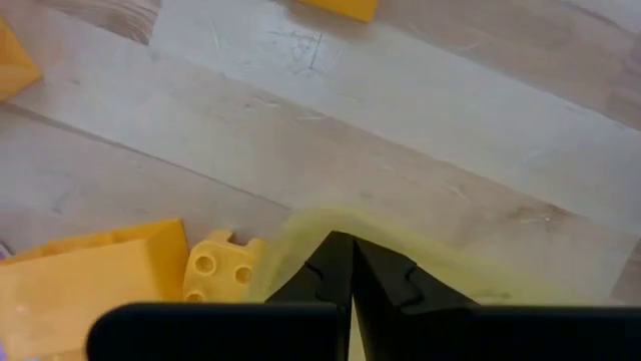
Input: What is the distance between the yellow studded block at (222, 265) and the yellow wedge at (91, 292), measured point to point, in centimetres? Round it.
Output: I get 5 cm.
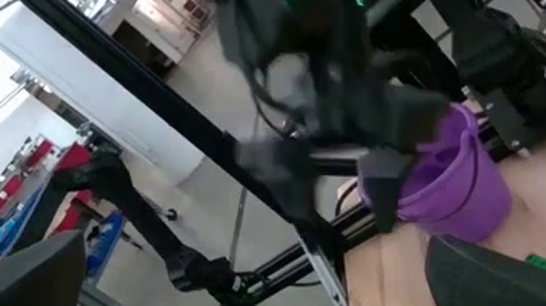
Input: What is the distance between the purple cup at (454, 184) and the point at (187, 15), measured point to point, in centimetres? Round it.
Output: I get 522 cm.
